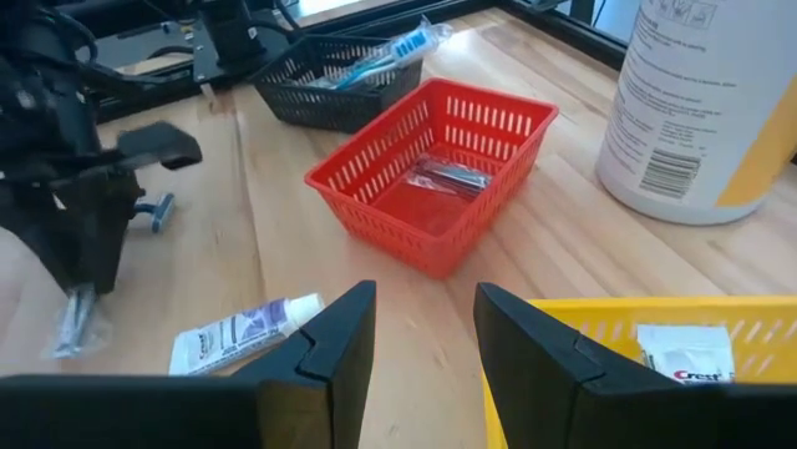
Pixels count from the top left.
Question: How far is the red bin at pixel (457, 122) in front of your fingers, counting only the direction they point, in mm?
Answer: 252 mm

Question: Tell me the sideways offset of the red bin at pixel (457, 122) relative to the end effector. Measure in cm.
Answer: Right 4.1 cm

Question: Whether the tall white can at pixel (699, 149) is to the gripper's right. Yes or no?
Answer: Yes

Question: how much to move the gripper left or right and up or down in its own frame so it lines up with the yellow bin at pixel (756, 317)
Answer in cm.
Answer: Right 14.2 cm, down 4.0 cm

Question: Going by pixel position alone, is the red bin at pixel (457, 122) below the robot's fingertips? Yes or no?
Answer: No

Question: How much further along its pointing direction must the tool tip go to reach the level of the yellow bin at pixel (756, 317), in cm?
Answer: 4.9 cm

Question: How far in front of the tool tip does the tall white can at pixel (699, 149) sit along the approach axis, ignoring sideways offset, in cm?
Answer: 13.3 cm

